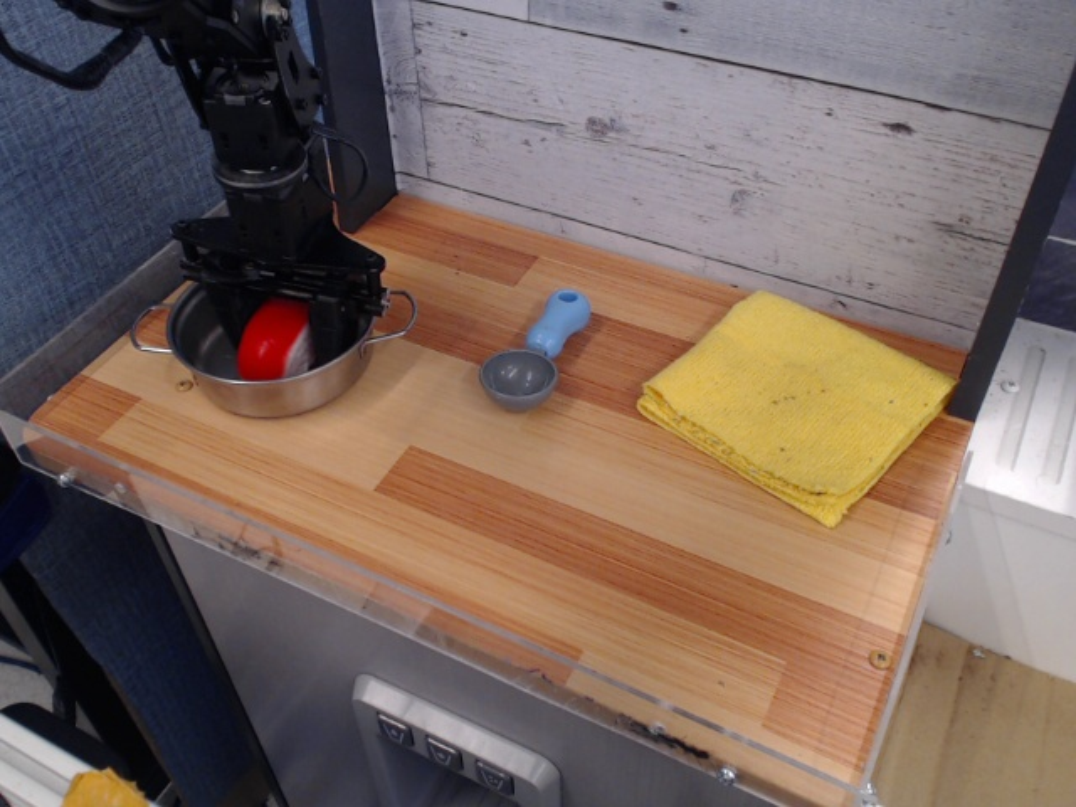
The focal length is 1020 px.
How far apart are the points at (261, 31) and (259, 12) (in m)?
0.006
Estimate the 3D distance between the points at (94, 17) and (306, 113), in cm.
9.6
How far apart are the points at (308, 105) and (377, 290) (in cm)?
8.9
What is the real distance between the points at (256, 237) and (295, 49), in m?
0.089
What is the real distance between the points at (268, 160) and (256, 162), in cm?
0.5
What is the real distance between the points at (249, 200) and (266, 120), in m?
0.043
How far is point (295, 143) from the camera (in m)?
0.438
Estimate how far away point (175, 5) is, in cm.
31.0
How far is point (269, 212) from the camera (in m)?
0.440
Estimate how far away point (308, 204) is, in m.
0.460
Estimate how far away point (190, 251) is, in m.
0.482
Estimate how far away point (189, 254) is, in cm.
48.4
